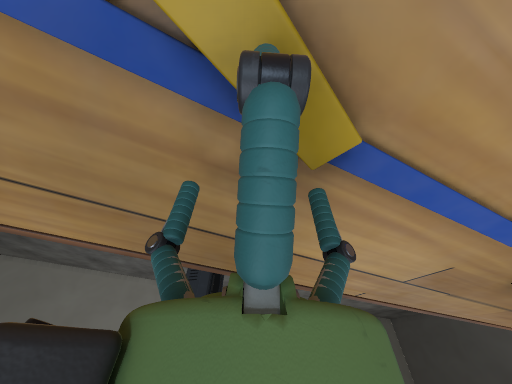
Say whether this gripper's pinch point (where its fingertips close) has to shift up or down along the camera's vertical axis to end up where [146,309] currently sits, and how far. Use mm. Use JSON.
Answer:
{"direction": "down", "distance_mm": 49}

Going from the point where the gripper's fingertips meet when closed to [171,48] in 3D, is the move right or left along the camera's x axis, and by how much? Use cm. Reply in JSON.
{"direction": "left", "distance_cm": 4.7}

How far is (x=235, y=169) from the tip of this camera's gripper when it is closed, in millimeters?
48

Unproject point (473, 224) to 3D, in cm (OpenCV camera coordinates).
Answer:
(24.6, 3.7, 21.2)

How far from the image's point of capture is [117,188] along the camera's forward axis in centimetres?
19.8

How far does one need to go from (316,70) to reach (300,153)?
5.2 cm

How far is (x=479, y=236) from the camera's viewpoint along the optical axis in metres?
0.24

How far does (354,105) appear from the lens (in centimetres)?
12.8

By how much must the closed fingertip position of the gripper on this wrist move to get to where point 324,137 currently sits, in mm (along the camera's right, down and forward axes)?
(45, -15, -3)

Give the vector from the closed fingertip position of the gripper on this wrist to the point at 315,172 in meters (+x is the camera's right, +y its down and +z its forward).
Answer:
(0.054, 0.004, 0.044)

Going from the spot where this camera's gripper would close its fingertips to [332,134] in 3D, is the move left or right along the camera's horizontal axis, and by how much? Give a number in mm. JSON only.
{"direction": "right", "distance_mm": 50}

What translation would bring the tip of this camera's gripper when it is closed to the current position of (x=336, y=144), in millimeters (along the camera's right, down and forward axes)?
(55, -11, 1)

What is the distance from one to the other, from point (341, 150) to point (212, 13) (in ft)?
0.35

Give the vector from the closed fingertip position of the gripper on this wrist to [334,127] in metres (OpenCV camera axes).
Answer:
(0.050, -0.020, -0.008)

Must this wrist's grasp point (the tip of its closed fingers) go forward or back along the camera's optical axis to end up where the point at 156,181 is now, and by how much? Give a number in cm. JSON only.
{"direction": "forward", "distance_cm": 5.9}

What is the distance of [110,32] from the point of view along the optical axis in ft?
0.32

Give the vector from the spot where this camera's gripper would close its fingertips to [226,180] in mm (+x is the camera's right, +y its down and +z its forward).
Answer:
(-30, 10, 55)

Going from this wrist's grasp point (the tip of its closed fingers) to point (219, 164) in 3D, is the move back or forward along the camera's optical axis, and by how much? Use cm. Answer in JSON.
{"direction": "forward", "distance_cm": 4.1}

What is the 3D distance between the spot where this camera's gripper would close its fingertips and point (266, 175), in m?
0.09
